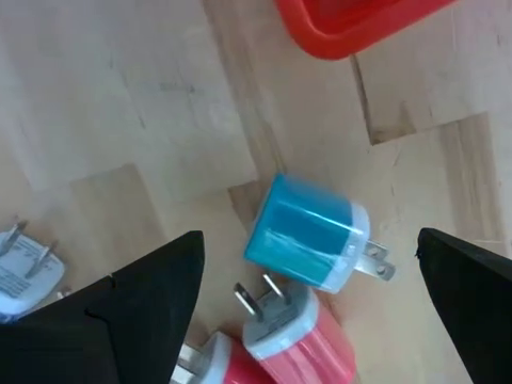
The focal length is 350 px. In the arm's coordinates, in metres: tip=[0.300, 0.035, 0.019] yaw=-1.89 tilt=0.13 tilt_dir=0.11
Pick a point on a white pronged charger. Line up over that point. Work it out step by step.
White pronged charger: pixel (5, 271)
Where the gripper would land: (320, 246)
Error right in the image ≈ -0.114 m
Error up in the image ≈ -0.015 m
Image right, in the arm's axes = (cos(yaw), sin(yaw)) = (cos(-1.89), sin(-1.89)) = (-0.314, -0.949)
Image up, in the arm's axes = (-sin(yaw), cos(yaw)) = (0.949, -0.314)
Move = error right × image right + error up × image up = -0.114 × (-0.314, -0.949) + (-0.015) × (0.949, -0.314) = (0.022, 0.113) m
Target = tip + move = (0.300, 0.035) + (0.022, 0.113) = (0.322, 0.148) m
Length of the move = √(0.022² + 0.113²) = 0.115 m
Already lined up (within 0.02 m)? 0.115 ≥ 0.02, so no
